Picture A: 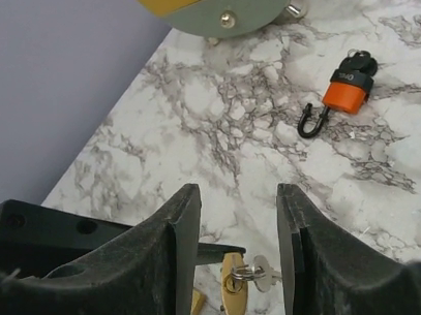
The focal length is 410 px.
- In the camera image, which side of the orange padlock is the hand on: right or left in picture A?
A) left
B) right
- A
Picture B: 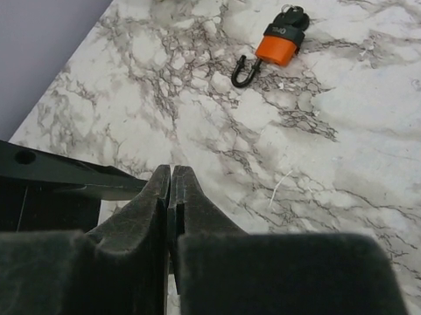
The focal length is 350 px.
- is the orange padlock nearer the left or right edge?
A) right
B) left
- A
